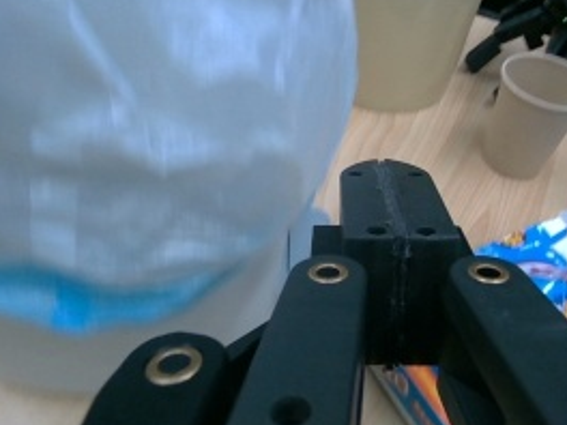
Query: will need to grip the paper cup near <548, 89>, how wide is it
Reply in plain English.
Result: To fit around the paper cup near <548, 89>, the fingers should spread 6 centimetres.
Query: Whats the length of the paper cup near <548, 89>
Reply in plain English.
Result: The physical length of the paper cup near <548, 89> comes to roughly 10 centimetres.
